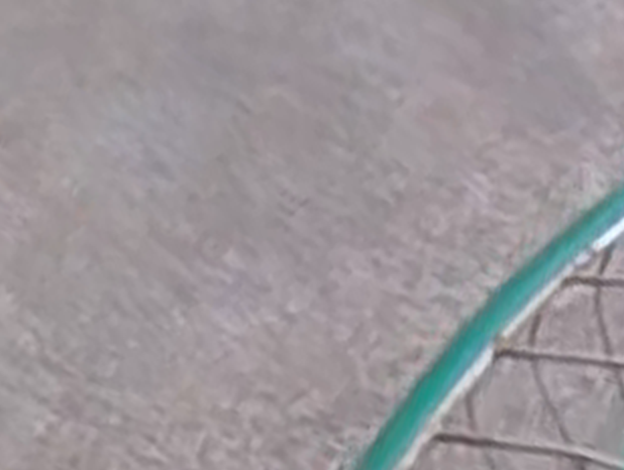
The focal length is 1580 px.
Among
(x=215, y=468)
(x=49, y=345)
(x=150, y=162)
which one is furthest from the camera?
(x=150, y=162)

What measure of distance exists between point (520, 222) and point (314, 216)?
5.94 inches

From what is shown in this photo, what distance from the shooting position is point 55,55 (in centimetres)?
135.1

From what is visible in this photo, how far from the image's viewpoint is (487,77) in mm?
1266

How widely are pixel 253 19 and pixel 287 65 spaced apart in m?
0.085

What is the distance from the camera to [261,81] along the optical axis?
1292 mm

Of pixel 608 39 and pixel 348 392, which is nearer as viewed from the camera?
pixel 348 392

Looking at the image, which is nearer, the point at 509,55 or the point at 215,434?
the point at 215,434

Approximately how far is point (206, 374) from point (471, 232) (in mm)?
226

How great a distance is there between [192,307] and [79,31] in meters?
0.374

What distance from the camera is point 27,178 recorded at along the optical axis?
122.7cm

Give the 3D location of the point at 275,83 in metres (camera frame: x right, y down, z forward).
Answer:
(-0.030, -0.124, 1.292)

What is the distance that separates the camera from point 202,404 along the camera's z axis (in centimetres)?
103.2

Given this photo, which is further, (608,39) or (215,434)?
(608,39)

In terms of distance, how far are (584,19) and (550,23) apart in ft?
0.097

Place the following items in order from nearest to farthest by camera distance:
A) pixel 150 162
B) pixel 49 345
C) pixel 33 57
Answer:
pixel 49 345
pixel 150 162
pixel 33 57

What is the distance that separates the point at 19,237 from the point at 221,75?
0.747 ft

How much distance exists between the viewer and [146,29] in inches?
53.85

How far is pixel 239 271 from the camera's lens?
1.123m

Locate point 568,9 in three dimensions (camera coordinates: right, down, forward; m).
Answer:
(0.219, -0.193, 1.334)

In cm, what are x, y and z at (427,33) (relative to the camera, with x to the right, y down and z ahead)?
(9.7, -17.0, 132.4)

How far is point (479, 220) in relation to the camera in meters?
1.154

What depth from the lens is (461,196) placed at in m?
1.172
